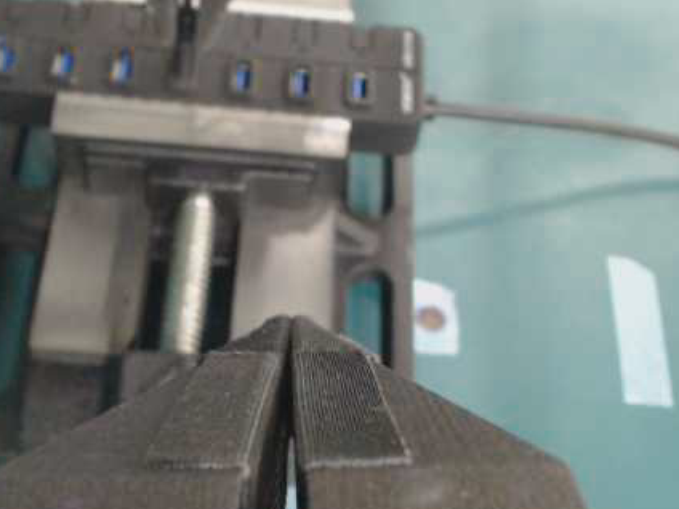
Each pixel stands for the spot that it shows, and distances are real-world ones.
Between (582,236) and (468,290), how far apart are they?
47 mm

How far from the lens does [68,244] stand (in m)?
0.301

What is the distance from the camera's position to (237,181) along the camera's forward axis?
0.986 ft

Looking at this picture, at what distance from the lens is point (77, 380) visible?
0.921 feet

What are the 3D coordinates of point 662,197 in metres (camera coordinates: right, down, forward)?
(0.112, -0.020, 0.358)

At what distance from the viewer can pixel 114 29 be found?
0.310 metres

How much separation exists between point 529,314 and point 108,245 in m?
0.134

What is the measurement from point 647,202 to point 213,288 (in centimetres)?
15.4

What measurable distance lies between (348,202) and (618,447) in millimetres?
116

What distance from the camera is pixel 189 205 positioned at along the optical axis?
0.979ft

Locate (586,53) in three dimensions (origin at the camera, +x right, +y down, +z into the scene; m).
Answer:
(0.093, -0.076, 0.389)

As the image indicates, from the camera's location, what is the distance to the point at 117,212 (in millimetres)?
308

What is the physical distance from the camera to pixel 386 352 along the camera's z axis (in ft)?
1.028

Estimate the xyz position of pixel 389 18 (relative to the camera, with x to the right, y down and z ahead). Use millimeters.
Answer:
(19, -89, 387)

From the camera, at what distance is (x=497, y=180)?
13.94 inches

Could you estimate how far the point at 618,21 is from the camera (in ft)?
1.311

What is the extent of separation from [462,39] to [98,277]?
17.1 centimetres

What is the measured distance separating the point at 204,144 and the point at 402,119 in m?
0.060
